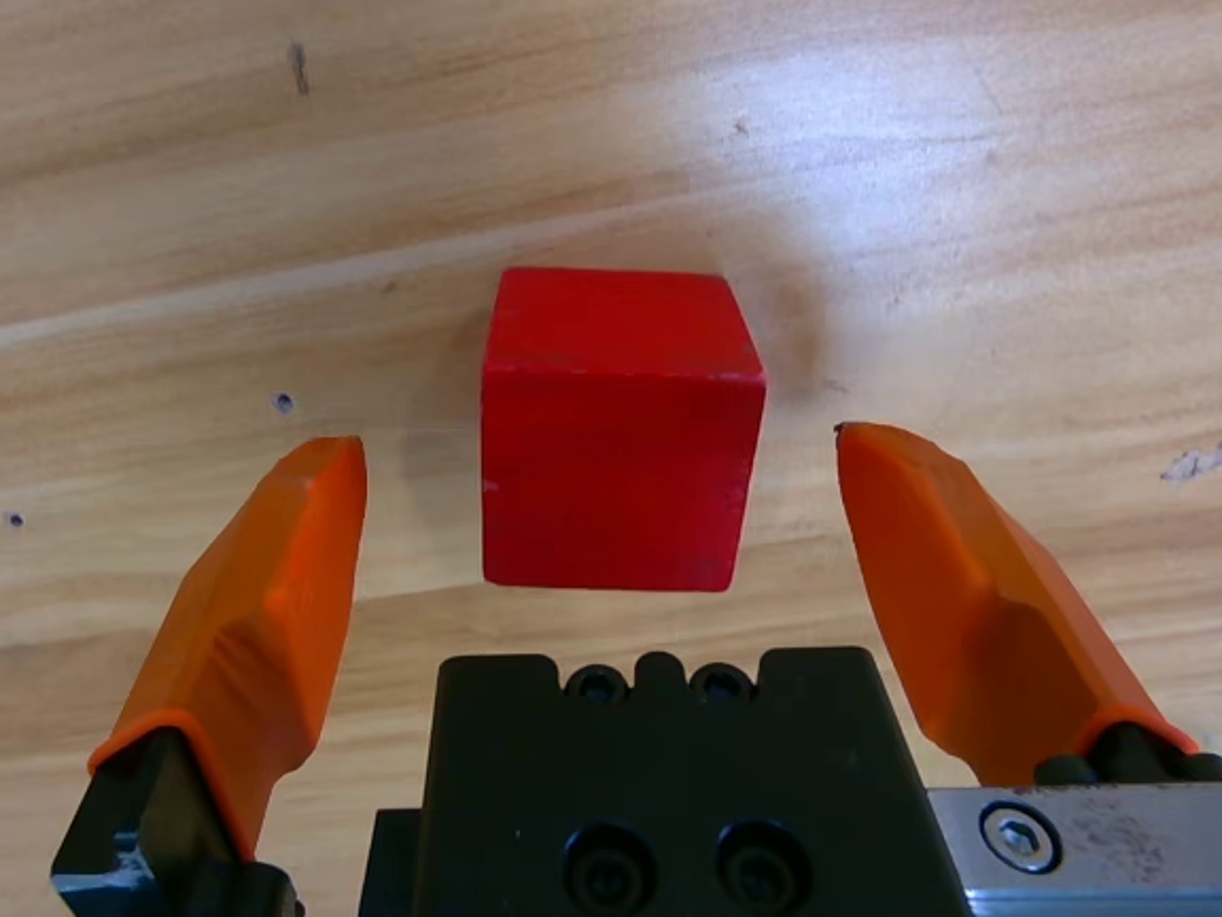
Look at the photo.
- Before I do anything, I need to know how wide the red cube is.
a: 0.039 m b: 0.073 m
- a
- Please estimate the real-world length of the red cube, taking its longest visible dimension.
a: 0.333 m b: 0.183 m c: 0.055 m d: 0.100 m
- c
